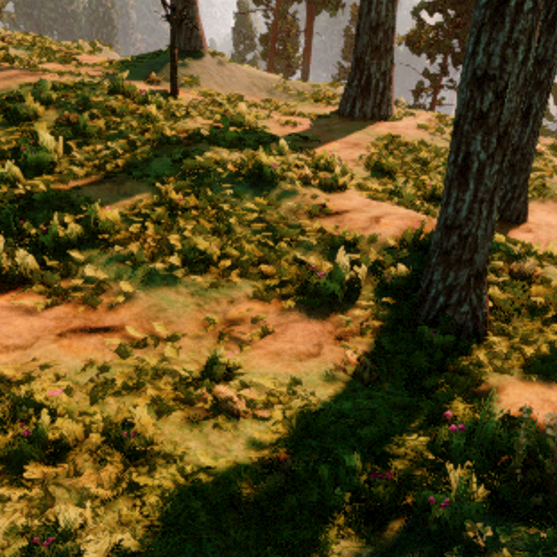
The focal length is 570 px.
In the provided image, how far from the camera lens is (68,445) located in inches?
175

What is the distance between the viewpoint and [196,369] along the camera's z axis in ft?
18.4

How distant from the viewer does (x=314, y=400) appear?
5.26 m

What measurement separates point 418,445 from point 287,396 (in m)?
1.46

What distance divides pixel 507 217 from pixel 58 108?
9075mm

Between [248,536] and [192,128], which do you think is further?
[192,128]

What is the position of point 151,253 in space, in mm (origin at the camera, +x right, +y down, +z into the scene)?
(-1632, -285, 7504)

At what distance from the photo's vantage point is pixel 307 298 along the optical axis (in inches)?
278

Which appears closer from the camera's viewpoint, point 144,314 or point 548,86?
point 144,314

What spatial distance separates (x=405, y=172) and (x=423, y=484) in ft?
32.1

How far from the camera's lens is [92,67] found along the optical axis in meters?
17.7

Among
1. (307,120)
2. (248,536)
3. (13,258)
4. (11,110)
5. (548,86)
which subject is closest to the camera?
(248,536)

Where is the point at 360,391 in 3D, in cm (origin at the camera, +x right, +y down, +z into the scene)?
(80, 111, 544)

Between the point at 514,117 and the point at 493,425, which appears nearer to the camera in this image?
the point at 493,425

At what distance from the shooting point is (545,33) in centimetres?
990

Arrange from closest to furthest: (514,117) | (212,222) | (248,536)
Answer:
(248,536), (514,117), (212,222)

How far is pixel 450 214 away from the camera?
20.0ft

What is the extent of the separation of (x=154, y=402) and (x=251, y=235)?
12.7 ft

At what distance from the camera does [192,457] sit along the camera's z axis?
4480mm

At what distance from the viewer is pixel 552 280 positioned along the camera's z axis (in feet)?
24.7

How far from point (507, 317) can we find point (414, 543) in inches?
161

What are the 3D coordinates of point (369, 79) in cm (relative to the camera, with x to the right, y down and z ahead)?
(248, -526, 1604)

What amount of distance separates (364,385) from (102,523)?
276cm
